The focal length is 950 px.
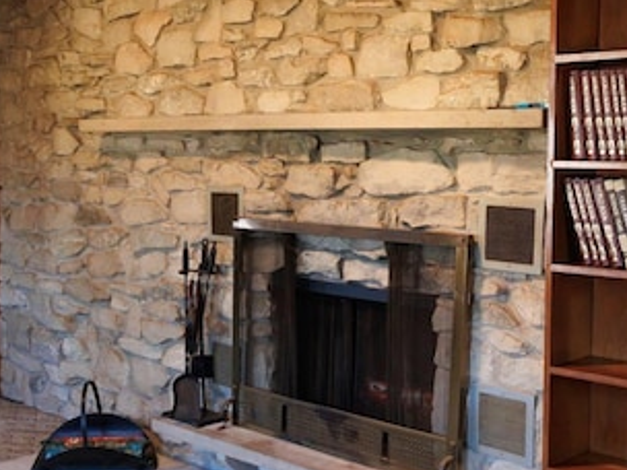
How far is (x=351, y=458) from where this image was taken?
3.31 metres

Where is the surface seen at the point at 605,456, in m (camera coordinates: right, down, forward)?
(0.85, 0.64, 2.73)

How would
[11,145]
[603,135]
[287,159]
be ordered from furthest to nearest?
[11,145]
[287,159]
[603,135]

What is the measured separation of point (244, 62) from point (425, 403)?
58.4 inches

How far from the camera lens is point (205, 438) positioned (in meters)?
3.58

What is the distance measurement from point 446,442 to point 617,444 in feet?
1.79

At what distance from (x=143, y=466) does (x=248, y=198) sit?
120cm

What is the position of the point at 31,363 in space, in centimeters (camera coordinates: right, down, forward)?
(-142, 65, 491)

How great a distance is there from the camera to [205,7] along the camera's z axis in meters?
3.82

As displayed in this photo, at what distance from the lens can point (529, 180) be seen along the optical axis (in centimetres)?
285

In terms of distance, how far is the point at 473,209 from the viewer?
2.99m

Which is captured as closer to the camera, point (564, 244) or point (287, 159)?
point (564, 244)

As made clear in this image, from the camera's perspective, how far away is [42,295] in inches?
189

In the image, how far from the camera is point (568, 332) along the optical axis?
8.71 feet

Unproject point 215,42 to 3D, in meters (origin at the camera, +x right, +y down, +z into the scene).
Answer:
(-0.39, -0.77, 3.80)

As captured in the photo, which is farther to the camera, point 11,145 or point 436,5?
point 11,145

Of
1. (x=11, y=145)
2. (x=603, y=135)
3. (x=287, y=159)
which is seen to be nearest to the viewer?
(x=603, y=135)

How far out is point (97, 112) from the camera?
4.41 meters

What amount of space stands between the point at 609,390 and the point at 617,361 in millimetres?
108

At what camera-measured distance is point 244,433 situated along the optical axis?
359 centimetres

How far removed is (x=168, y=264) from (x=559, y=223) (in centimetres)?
202

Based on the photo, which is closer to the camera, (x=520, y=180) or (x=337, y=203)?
(x=520, y=180)

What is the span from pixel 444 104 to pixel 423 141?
0.16 meters
